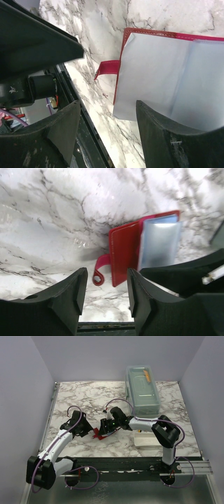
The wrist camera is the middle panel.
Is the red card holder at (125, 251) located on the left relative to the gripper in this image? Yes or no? No.
